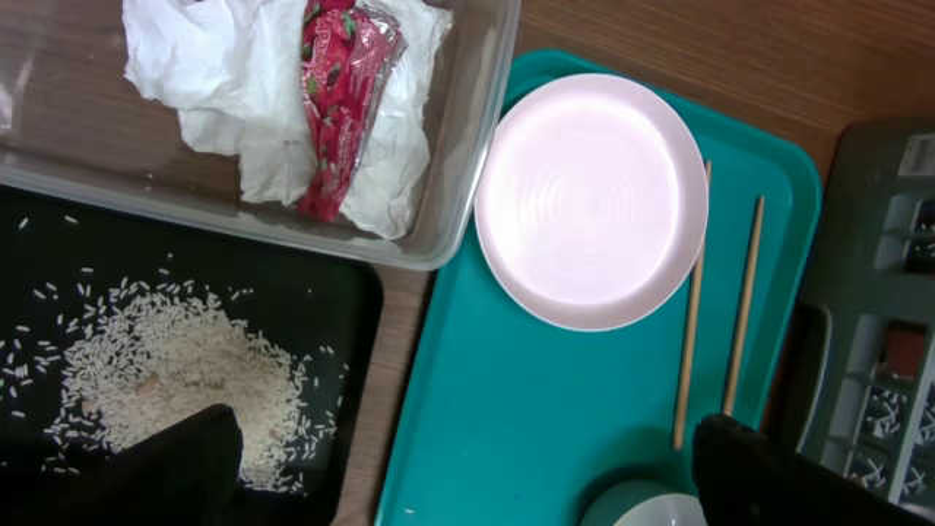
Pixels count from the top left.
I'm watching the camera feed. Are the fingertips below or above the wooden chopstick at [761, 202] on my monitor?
Below.

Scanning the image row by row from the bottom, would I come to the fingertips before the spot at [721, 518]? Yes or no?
No.

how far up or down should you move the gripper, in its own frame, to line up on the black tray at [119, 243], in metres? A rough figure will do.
Down 0.04 metres.

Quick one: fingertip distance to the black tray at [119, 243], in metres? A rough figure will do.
0.30 metres.

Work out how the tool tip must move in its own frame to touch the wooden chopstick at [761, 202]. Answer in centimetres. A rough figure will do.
Right 25 centimetres; down 6 centimetres; forward 31 centimetres.

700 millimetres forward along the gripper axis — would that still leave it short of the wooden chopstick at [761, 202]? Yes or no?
No.

